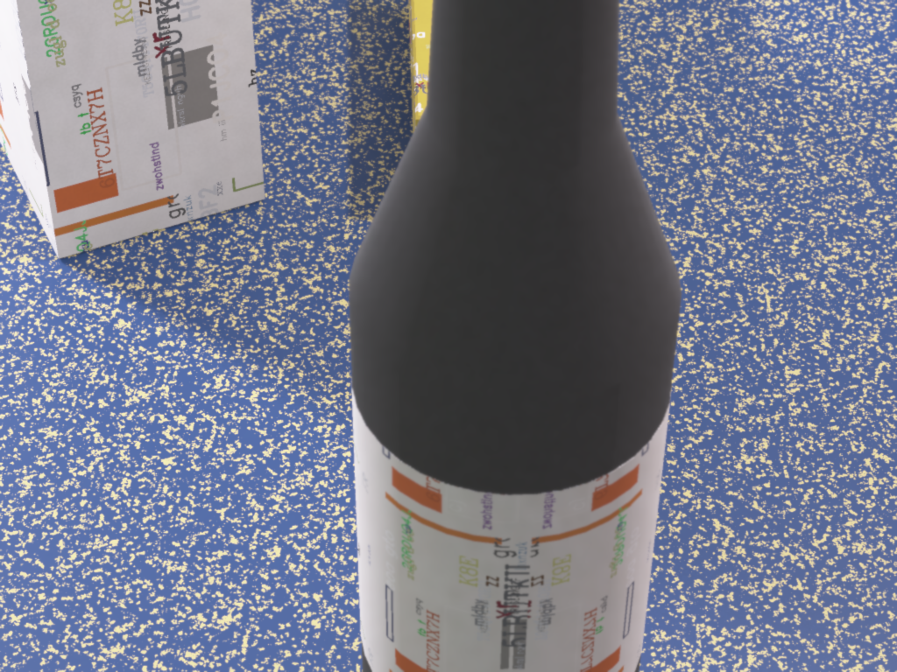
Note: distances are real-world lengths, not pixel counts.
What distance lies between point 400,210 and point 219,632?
17.2cm

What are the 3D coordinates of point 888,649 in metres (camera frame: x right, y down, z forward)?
(0.103, 0.073, 0.497)

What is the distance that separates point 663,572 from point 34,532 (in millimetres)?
154

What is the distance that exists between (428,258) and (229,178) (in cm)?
25.2

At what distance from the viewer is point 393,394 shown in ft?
1.223

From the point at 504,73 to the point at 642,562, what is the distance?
122mm

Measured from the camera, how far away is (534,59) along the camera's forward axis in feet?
1.081

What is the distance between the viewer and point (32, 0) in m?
0.533

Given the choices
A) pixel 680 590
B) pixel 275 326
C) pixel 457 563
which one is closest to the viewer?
pixel 457 563

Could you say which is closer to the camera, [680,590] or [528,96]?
[528,96]

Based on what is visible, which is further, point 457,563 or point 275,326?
point 275,326

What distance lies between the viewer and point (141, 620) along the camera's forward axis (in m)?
0.502

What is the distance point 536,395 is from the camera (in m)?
0.361

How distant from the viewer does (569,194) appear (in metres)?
0.347

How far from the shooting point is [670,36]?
67.0cm

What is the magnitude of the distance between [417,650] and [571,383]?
0.272 feet

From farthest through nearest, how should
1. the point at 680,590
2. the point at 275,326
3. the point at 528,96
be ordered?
the point at 275,326
the point at 680,590
the point at 528,96

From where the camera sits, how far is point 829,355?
0.567m

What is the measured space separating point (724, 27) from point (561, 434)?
333mm

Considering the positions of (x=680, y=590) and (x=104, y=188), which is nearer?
(x=680, y=590)

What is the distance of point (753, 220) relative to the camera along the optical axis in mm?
606

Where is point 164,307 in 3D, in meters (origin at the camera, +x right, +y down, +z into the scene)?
(-0.077, -0.008, 0.579)

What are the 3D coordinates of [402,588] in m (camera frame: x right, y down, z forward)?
(-0.009, 0.049, 0.408)
